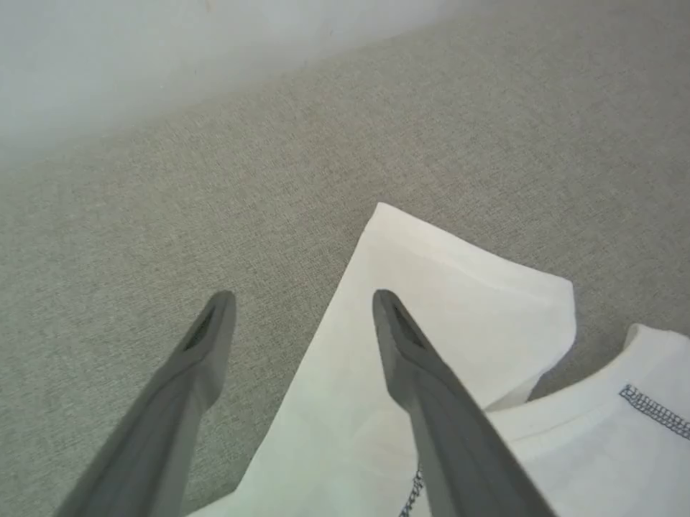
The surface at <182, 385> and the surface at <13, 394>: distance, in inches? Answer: 5.8 inches
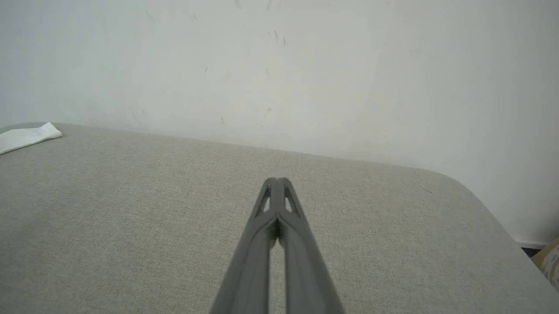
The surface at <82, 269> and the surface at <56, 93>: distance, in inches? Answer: 26.9 inches
